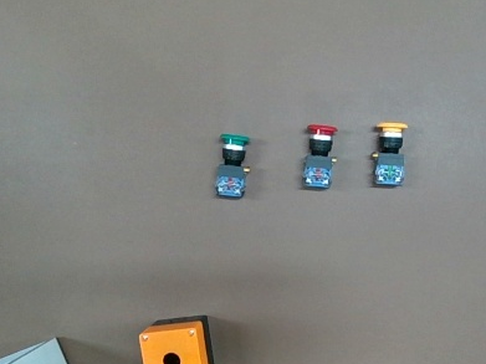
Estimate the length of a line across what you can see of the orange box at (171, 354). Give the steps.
Actual span ≈ 8.5 cm
Edge pixels: (142, 358), (211, 351)
Span in the image = √((211 − 142)² + (358 − 351)²) = 69 px
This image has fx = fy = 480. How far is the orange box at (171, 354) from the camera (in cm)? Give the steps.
Depth = focal length × actual span / span in the image = 480 × 8.5 / 69 = 59.1 cm
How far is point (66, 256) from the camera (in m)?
0.64
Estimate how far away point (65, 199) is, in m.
0.64
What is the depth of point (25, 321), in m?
0.65
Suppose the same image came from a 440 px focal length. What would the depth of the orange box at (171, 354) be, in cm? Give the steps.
Depth = focal length × actual span / span in the image = 440 × 8.5 / 69 = 54.2 cm
